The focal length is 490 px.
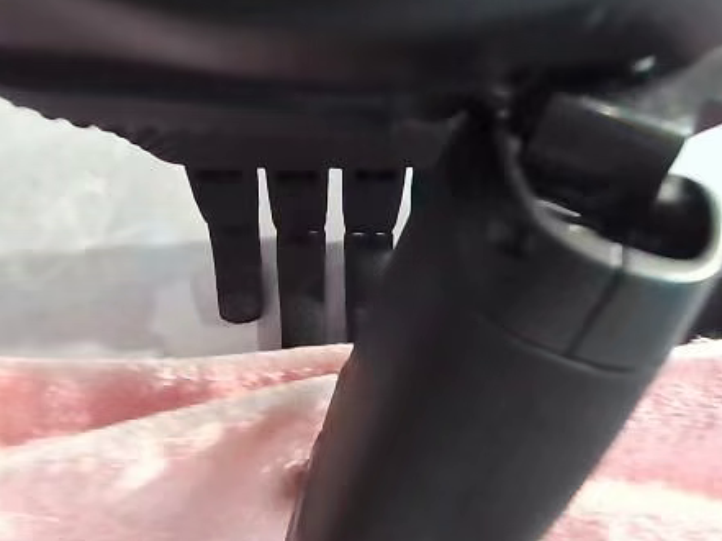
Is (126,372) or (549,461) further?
(126,372)

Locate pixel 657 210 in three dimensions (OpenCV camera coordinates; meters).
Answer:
(0.032, -0.006, 0.054)

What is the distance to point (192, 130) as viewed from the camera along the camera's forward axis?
0.063 m

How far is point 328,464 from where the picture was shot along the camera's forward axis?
0.237 feet

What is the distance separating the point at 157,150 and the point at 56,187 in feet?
0.372

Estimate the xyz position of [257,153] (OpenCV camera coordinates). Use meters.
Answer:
(-0.018, -0.020, 0.086)

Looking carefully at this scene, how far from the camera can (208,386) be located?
12.3 cm

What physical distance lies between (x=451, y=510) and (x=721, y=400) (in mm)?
83

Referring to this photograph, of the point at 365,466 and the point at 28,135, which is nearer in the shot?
the point at 365,466

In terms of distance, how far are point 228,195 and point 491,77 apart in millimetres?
103

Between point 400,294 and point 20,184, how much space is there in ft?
0.572

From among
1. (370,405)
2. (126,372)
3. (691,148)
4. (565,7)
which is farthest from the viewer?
(691,148)

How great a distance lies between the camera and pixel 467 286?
0.172 feet

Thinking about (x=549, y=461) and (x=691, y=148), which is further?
(x=691, y=148)

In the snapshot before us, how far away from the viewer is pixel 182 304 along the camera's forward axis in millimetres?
176

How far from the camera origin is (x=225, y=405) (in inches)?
4.44

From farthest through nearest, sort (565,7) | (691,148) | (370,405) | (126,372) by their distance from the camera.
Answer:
(691,148) > (126,372) > (370,405) > (565,7)

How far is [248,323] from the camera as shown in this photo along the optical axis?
0.174m

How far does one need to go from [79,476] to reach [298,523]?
5.5 centimetres

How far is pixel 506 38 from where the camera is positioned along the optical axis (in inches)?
1.78

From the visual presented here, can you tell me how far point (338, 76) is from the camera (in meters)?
0.049

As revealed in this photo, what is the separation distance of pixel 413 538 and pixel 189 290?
0.134 meters

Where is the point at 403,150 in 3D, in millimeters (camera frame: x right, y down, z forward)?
(6, -17, 71)
